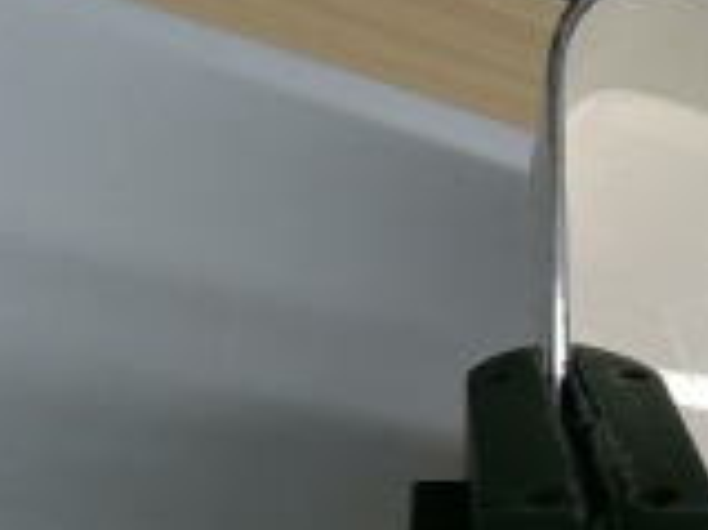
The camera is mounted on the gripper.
[request] how far away is the spot at (643, 180) from the camera in this shot
Roughly is fine. Spell it out.
[reply] Six inches.
[request] how far away is the spot at (420, 20) from the camera in this shot
Roughly is fine. Spell it out.
[reply] Twelve inches.
[request] how far away is the spot at (51, 28) from the camera in this shot
Roughly is fine. Spell it out.
[reply] Eight inches.
